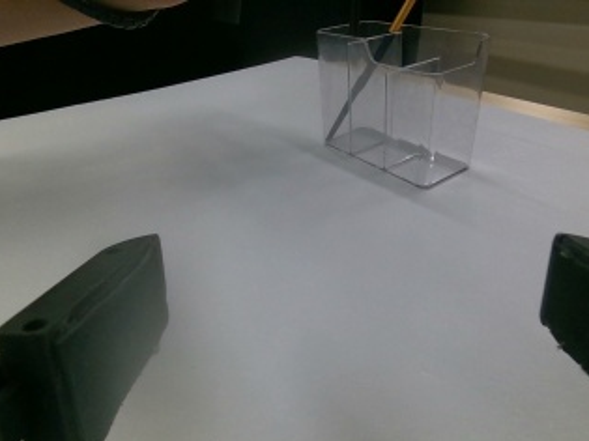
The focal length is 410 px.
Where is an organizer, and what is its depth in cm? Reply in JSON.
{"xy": [401, 79], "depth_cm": 28.0}
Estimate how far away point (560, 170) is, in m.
0.316
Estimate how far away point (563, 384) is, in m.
0.168
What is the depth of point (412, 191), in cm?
30.6
